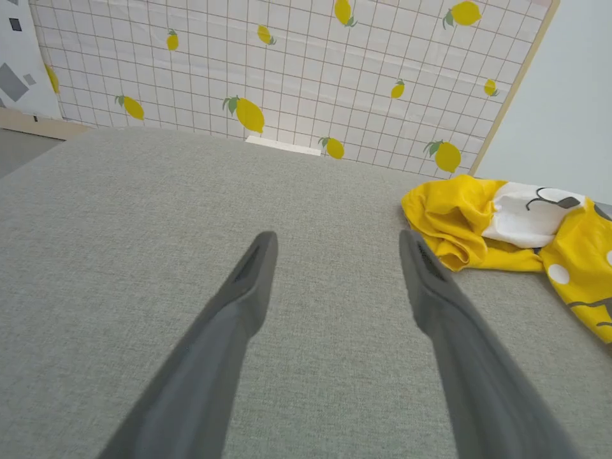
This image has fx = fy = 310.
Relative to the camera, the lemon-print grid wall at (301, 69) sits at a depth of 30.6 in.
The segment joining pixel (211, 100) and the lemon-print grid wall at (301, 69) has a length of 10.3 in.
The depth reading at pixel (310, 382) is 6.9 in.
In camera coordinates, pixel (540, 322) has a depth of 8.8 in.
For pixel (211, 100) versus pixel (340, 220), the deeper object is pixel (211, 100).
